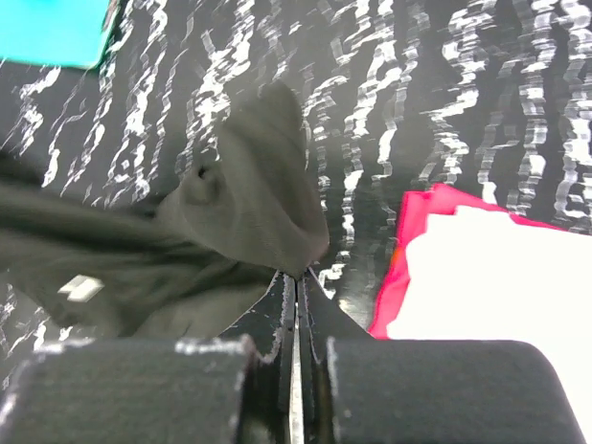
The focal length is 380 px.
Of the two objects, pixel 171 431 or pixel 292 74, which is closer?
pixel 171 431

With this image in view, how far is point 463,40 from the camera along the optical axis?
1.713 ft

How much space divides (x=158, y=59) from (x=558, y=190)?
23.03 inches

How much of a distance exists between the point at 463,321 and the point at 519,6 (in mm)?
452

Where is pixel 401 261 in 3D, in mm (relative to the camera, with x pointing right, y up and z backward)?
(126, -47, -444)

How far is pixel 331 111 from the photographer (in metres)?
0.520

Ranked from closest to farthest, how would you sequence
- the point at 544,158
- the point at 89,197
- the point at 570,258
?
the point at 570,258
the point at 544,158
the point at 89,197

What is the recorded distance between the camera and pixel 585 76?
1.637 feet

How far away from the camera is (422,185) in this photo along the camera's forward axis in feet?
1.614

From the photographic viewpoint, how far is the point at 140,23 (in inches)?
22.46

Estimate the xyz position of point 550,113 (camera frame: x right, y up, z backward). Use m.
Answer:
(0.341, 0.146, -0.494)

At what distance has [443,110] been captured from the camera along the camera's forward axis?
507mm

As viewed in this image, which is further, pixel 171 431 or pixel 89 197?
pixel 89 197

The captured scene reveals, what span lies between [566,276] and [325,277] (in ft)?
0.873

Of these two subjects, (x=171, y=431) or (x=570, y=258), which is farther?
(x=570, y=258)

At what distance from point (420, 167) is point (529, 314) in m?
0.217

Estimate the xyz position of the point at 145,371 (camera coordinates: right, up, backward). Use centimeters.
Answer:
(-1.3, -1.3, -3.3)

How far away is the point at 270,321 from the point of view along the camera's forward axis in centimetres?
9.0

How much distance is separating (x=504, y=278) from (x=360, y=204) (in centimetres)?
19.0

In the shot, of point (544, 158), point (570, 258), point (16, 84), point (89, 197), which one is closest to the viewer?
point (570, 258)

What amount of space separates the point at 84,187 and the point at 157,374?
0.580 meters

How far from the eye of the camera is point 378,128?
51.1cm

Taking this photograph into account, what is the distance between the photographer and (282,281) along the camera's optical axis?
0.404ft
